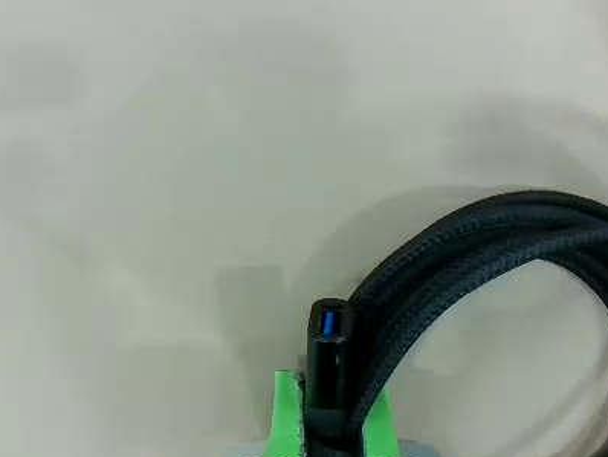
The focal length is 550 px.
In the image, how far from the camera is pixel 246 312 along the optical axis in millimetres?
161

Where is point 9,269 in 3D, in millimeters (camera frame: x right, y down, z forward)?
(-97, 12, 165)

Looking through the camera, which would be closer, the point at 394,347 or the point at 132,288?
the point at 394,347

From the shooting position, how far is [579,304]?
151 millimetres

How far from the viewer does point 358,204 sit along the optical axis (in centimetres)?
14.9

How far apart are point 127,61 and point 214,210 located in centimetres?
4.9

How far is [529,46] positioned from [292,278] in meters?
0.09

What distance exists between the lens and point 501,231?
0.14 metres

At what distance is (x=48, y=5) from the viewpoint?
0.14m

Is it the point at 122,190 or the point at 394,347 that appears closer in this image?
the point at 394,347

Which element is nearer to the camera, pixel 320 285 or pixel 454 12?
pixel 454 12

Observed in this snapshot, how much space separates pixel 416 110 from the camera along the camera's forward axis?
0.14 meters

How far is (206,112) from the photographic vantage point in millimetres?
146

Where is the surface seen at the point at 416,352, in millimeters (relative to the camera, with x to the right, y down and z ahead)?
(34, 37, 159)

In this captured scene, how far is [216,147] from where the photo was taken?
0.15 metres

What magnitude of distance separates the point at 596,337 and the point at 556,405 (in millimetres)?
27

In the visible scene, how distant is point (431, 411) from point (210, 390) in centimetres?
7.1

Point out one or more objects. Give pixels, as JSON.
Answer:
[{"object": "coiled cable", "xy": [543, 219]}]
